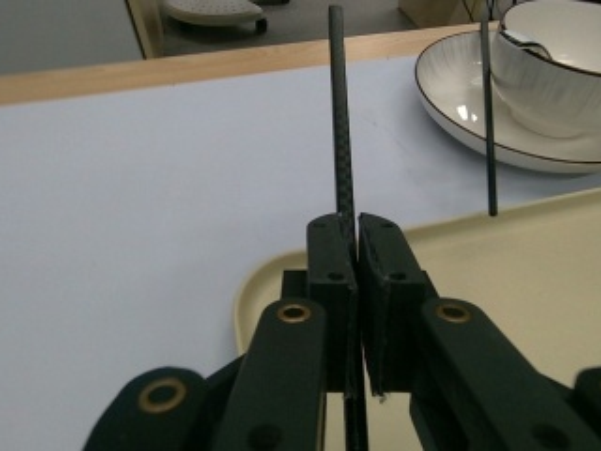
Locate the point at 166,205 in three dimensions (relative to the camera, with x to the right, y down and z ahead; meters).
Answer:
(-0.086, -0.013, 0.264)

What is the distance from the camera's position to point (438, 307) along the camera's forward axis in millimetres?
71

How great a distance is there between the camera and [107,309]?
0.21 metres

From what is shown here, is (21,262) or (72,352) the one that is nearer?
(72,352)

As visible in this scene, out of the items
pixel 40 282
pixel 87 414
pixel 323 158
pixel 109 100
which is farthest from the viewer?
pixel 109 100

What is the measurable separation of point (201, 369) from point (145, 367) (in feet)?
0.09

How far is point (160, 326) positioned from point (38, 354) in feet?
0.19

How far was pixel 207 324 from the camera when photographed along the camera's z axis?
0.685 ft

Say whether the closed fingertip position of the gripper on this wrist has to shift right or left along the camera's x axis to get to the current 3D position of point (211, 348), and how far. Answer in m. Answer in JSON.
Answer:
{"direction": "left", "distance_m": 0.055}

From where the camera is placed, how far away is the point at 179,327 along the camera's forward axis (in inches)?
8.16

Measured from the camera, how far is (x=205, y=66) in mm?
422

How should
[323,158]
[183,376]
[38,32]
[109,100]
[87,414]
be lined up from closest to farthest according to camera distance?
1. [183,376]
2. [87,414]
3. [323,158]
4. [109,100]
5. [38,32]

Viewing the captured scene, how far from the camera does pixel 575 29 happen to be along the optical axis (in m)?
0.30

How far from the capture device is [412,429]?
17.3cm

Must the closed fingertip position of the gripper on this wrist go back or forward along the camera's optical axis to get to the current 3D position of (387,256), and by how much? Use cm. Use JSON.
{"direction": "back", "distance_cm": 3.2}

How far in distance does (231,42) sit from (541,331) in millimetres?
1769

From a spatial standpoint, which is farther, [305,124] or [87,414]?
[305,124]

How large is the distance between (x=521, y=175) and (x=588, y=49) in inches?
4.81

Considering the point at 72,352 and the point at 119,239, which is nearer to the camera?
the point at 72,352

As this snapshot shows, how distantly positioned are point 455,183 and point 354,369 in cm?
22.1

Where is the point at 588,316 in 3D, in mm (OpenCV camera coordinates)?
(148, 47, 205)

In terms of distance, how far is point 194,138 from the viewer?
0.31 m

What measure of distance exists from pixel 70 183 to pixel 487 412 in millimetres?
296

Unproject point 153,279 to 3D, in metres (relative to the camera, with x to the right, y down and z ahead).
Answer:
(-0.081, 0.030, 0.227)

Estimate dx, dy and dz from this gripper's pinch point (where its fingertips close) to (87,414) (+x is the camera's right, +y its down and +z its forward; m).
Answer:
(-0.106, 0.076, 0.067)

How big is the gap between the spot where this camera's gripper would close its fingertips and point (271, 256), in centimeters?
10.9

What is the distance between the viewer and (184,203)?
265 millimetres
